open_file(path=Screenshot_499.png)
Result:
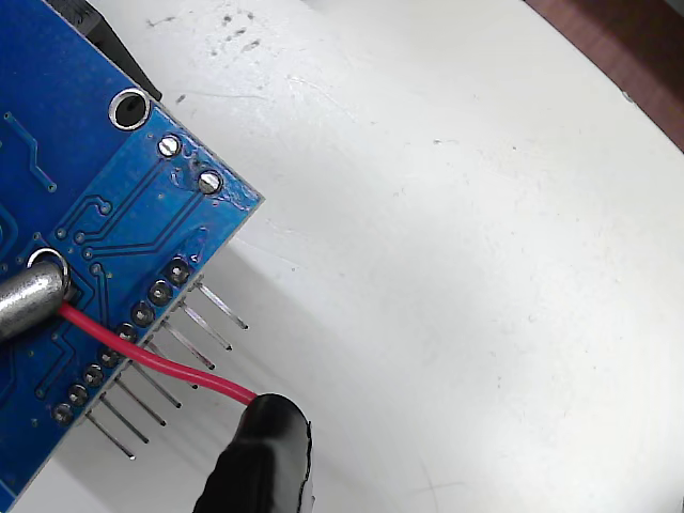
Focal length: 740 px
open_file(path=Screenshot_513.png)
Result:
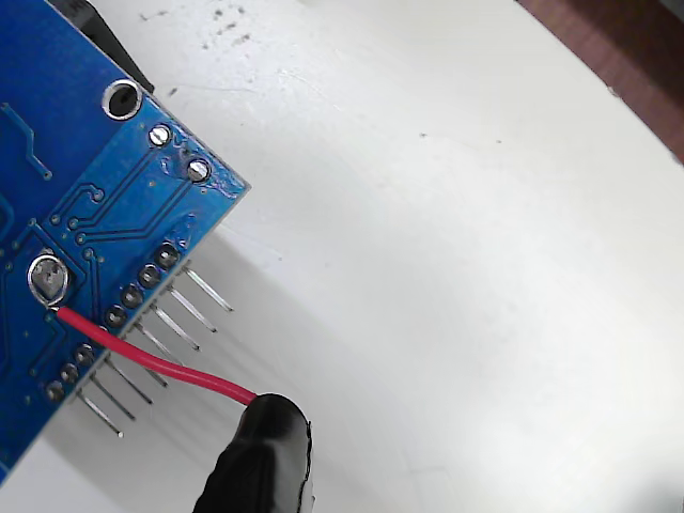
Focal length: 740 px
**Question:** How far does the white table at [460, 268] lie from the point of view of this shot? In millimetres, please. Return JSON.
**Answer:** {"estimate_mm": 163}

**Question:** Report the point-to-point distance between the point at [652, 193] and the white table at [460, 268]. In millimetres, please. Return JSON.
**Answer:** {"estimate_mm": 53}

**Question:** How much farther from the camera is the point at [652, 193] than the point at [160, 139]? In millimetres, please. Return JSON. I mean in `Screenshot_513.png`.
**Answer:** {"estimate_mm": 63}

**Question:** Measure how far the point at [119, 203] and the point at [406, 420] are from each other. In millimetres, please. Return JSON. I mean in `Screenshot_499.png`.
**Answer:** {"estimate_mm": 83}

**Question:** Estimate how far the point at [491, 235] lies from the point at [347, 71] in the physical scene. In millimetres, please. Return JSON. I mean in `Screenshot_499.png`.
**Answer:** {"estimate_mm": 48}

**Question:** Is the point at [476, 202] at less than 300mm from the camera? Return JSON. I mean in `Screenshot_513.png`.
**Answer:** {"estimate": true}

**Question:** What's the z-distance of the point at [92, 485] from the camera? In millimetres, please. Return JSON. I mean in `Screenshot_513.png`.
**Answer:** {"estimate_mm": 153}

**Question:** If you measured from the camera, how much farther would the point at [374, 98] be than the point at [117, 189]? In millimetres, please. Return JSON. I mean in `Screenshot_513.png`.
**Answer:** {"estimate_mm": 58}

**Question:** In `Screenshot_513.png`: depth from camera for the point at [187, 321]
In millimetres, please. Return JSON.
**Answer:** {"estimate_mm": 156}

